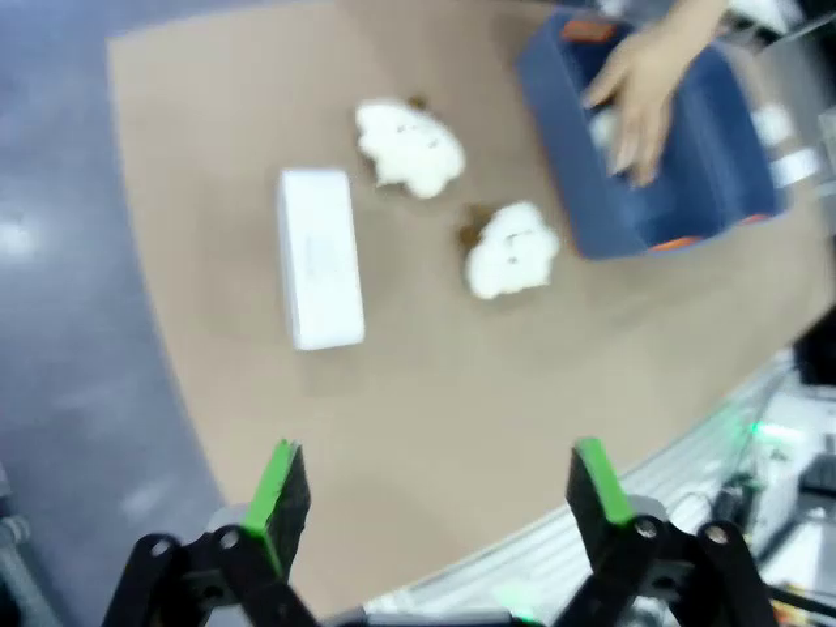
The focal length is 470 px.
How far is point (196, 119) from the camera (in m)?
0.370
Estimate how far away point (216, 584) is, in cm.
8.8
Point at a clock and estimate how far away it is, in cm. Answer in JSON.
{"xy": [320, 257], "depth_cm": 33.4}
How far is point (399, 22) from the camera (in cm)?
44.1
